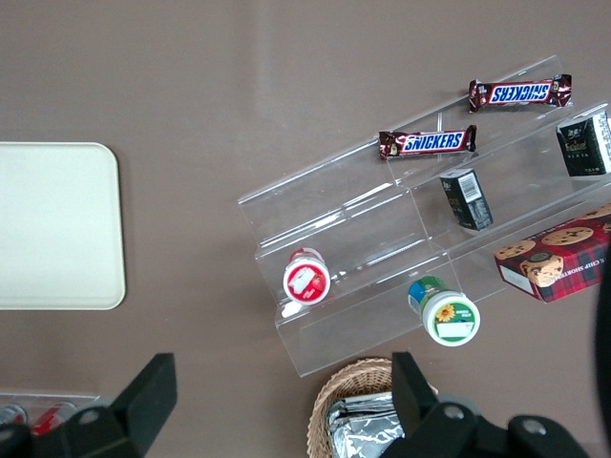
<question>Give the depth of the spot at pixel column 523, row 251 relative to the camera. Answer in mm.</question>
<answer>From the lens, the spot at pixel column 523, row 251 is about 407 millimeters away.</answer>
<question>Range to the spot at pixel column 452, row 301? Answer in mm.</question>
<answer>The estimated depth of the spot at pixel column 452, row 301 from the camera is 342 millimeters.</answer>
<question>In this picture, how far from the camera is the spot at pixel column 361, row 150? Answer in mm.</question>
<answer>The photo places the spot at pixel column 361, row 150 at a depth of 557 millimeters.</answer>
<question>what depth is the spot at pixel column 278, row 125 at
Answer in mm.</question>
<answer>The range from the camera to the spot at pixel column 278, row 125 is 555 millimeters.</answer>
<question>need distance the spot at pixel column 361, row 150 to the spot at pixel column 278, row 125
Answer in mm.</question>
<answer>In the real scene, the spot at pixel column 361, row 150 and the spot at pixel column 278, row 125 are separated by 127 millimeters, point to point.</answer>
